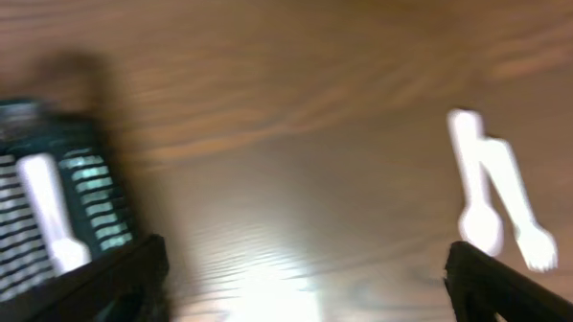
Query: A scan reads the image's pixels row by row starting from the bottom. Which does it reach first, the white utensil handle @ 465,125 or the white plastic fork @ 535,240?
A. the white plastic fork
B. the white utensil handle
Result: A.
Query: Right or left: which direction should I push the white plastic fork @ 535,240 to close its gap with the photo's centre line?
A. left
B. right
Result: A.
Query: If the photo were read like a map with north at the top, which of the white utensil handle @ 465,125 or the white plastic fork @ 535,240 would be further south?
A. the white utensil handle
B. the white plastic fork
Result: B.
